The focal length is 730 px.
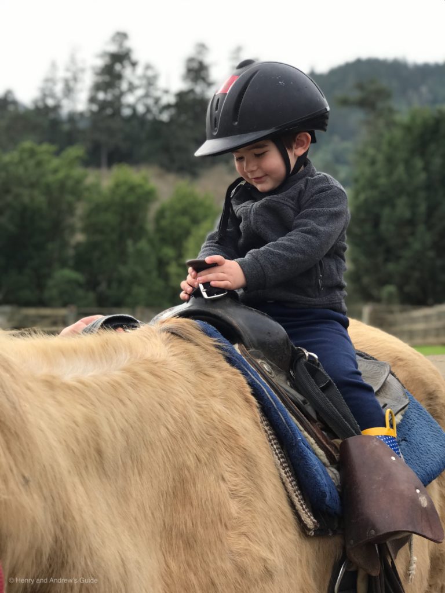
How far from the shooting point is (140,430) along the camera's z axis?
1.93 metres

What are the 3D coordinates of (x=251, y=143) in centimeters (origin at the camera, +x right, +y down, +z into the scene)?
(11, -59, 280)

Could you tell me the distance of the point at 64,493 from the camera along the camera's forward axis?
1.62 metres

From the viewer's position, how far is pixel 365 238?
38.8 meters

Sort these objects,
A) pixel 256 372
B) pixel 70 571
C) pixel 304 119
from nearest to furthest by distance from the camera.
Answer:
1. pixel 70 571
2. pixel 256 372
3. pixel 304 119

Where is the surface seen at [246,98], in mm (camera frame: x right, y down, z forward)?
(94, -777, 2844)

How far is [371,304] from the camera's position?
36.7 m

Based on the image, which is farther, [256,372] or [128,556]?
[256,372]

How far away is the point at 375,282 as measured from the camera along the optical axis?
3841cm

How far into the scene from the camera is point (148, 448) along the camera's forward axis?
193 cm

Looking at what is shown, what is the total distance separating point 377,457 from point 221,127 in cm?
139

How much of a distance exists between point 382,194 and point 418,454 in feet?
126

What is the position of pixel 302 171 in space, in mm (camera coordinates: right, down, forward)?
(331, -521, 3018)

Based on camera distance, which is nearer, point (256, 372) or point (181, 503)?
point (181, 503)

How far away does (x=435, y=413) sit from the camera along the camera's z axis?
11.3 feet

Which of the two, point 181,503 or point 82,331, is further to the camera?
point 82,331

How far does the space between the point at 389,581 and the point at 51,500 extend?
1400mm

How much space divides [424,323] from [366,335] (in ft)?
68.0

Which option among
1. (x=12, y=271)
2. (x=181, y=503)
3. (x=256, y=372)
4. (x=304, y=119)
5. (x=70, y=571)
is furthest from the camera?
(x=12, y=271)

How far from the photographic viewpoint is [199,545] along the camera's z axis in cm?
193

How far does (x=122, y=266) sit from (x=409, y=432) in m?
53.3

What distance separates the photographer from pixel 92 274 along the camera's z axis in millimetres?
57625

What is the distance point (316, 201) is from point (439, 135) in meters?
40.3
